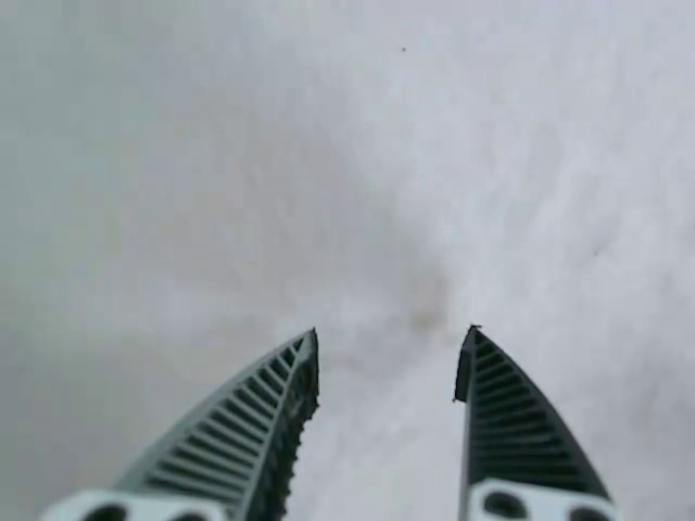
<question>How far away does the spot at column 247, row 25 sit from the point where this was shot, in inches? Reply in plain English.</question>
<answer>That's 4.8 inches.</answer>
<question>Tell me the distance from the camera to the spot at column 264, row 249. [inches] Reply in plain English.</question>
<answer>That's 5.1 inches.</answer>
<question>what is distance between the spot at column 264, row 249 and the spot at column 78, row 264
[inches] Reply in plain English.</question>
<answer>My estimate is 2.0 inches.</answer>
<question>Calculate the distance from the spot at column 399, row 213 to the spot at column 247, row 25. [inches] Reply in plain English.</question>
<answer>Looks like 2.4 inches.</answer>
